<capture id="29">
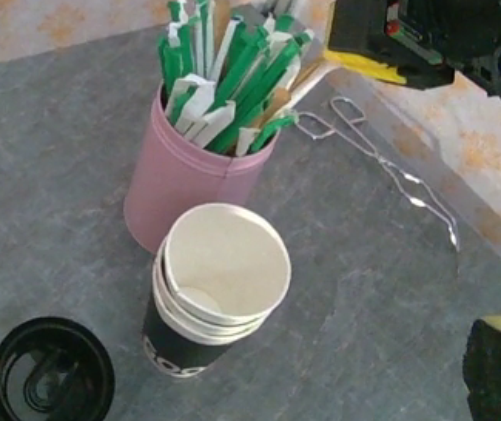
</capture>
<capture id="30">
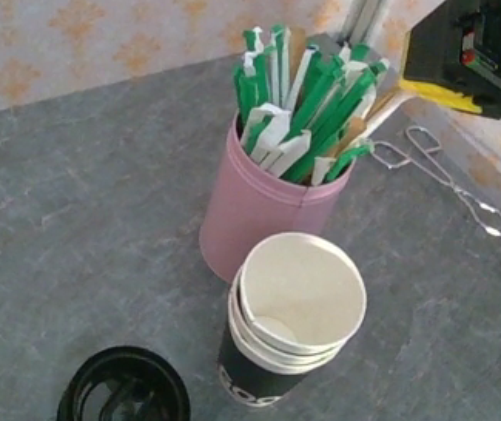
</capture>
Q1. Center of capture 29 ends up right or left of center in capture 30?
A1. Right.

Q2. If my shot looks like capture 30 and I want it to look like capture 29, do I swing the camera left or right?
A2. Right.

